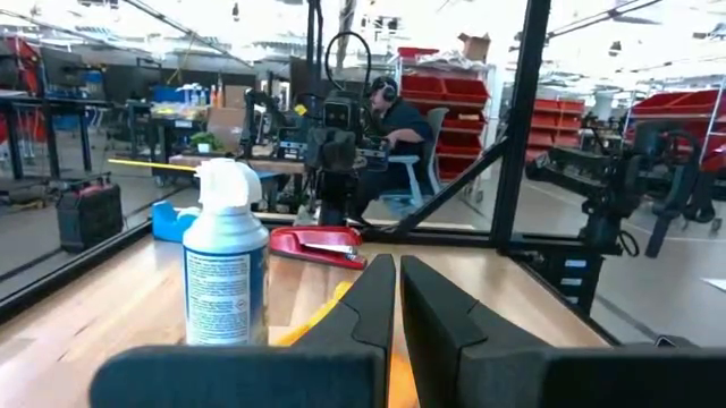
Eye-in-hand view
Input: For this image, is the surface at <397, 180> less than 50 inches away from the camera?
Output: nope
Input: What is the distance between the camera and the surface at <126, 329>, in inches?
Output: Somewhere near 16.9 inches.
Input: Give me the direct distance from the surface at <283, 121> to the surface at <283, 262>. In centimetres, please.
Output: Roughly 25.2 centimetres.
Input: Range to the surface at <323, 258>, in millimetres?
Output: 659 millimetres, roughly.
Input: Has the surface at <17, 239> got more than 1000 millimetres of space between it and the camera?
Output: yep
